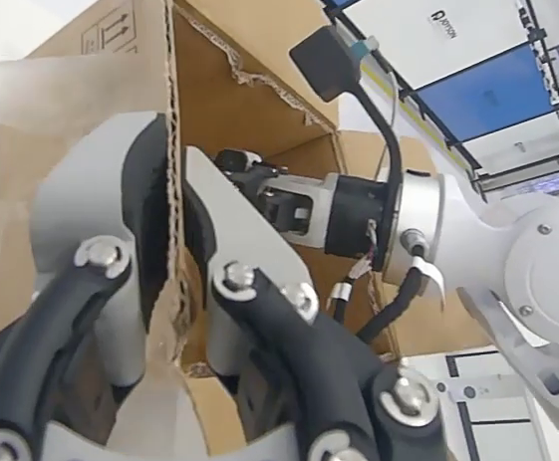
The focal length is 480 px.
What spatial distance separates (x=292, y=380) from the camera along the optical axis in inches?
3.09

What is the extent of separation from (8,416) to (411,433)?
0.185 ft

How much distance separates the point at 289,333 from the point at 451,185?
0.26 meters

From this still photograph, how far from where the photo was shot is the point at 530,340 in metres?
0.32

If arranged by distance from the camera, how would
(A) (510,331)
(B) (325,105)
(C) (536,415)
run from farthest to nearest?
(C) (536,415), (B) (325,105), (A) (510,331)

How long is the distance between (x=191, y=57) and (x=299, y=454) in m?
0.34

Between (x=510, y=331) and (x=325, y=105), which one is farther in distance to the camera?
(x=325, y=105)

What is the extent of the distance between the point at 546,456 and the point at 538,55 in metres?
3.22

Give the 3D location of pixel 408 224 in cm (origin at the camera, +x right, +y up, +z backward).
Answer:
(7.5, 0.5, -31.0)

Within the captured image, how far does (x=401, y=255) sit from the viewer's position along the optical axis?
12.32 inches

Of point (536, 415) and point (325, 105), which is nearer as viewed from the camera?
point (325, 105)

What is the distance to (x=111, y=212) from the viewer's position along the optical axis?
0.297 ft

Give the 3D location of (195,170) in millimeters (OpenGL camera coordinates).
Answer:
(-19, 14, -113)

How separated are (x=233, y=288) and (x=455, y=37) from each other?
3.90m

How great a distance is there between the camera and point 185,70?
0.37m

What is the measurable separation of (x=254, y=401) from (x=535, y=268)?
0.773 ft

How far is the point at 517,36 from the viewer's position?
11.728 feet

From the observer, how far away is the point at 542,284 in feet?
0.93

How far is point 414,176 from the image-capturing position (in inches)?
12.76

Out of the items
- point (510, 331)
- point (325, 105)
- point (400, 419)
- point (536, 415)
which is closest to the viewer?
point (400, 419)

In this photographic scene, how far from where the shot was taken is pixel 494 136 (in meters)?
4.88

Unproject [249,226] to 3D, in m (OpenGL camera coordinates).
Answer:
(-0.006, 0.001, -0.100)
